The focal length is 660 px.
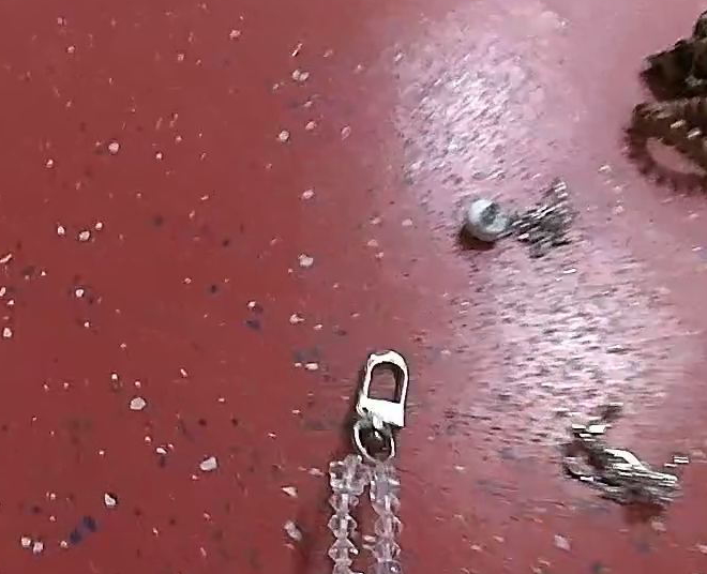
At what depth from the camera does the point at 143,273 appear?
17.6 cm

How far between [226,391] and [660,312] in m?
0.130

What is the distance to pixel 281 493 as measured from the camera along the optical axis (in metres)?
0.145

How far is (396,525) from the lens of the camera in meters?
0.141

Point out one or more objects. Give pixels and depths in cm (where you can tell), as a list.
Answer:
- crystal bead chain [366, 540]
- tabletop [151, 178]: 19.7 cm

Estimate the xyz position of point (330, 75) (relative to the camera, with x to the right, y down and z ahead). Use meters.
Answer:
(-0.008, -0.078, 0.233)

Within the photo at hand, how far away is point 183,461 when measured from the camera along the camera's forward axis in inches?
5.78

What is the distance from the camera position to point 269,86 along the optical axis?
0.226 metres

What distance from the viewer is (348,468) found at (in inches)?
5.83

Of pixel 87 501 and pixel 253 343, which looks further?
pixel 253 343

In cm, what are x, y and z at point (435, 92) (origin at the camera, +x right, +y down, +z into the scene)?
(2.9, -7.2, 23.3)

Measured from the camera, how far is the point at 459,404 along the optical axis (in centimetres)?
16.2

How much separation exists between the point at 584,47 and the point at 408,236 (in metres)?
0.148

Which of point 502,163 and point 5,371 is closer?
point 5,371

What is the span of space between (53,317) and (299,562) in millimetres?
93

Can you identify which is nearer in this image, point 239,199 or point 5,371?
point 5,371

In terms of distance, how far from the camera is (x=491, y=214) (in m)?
0.193

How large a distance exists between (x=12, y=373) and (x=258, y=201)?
3.32 inches
